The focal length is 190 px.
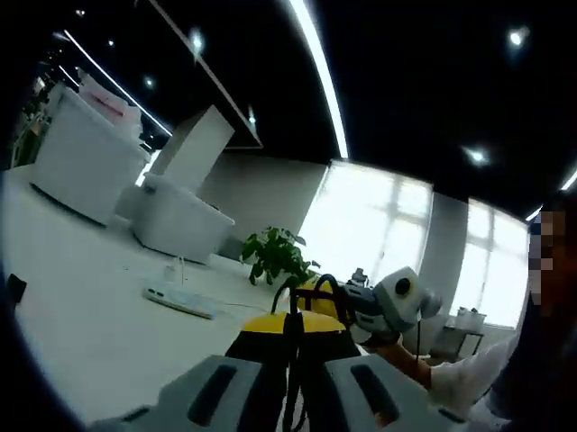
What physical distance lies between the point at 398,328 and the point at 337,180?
304.8 cm

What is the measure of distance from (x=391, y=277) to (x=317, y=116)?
2.833 m

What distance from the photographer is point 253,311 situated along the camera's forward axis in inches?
19.29

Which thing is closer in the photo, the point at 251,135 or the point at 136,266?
the point at 136,266

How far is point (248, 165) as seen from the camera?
12.562 ft

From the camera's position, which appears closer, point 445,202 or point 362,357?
point 362,357

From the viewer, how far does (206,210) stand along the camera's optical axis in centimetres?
67.2

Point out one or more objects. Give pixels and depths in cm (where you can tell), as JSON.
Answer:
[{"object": "desktop", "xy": [81, 315]}, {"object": "potted plant", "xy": [275, 256], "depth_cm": 94.9}, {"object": "white power strip", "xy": [180, 301], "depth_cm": 29.5}, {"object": "cable", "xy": [290, 378]}]

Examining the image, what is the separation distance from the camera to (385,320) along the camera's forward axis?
20.0 centimetres

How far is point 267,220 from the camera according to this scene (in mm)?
3098

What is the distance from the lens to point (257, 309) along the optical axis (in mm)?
527

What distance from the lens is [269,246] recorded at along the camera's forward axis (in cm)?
96.9

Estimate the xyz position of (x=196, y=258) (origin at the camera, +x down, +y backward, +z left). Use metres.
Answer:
(0.165, -0.721, 0.415)

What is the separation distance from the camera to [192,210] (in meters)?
0.618

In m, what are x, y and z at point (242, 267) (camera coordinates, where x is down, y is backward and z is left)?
(0.342, -1.295, 0.376)

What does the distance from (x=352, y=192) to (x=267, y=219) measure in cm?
145.3

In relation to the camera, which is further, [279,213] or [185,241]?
[279,213]

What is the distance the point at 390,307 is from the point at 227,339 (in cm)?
26.7
